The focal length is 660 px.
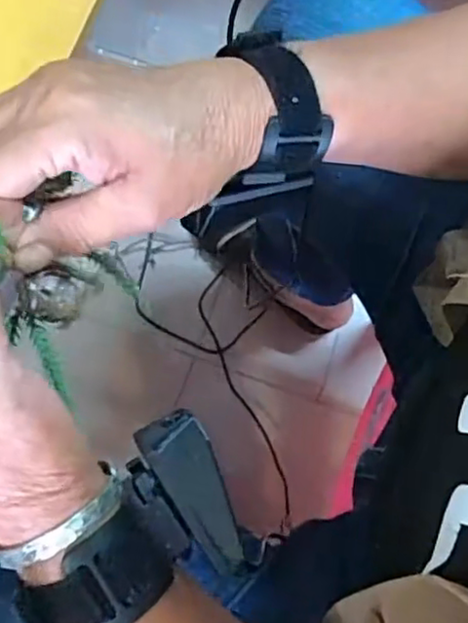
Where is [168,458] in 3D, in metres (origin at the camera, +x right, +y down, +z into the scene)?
(-0.028, 0.061, 0.290)

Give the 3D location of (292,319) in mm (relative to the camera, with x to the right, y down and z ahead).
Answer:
(73, 6, 840)

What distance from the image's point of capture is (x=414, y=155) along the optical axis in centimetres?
31.3

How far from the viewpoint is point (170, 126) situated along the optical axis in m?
0.249

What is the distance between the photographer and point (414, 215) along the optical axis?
15.93 inches

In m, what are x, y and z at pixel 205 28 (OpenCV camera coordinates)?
(-0.043, -0.430, 0.964)

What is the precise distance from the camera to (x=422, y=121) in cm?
30.0

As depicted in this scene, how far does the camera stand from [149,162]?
24.7 centimetres

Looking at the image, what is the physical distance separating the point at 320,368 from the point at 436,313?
1.595ft

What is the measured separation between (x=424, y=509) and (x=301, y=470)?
56.7 cm

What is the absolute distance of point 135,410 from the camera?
82.3 centimetres

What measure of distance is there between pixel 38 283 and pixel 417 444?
17.9cm

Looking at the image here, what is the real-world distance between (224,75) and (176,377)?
1.984ft

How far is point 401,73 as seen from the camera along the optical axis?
29.2cm

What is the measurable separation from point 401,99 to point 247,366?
586 millimetres

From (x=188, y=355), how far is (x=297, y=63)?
59.5 cm

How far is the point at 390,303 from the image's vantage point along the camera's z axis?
460mm

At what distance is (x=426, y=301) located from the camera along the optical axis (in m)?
0.375
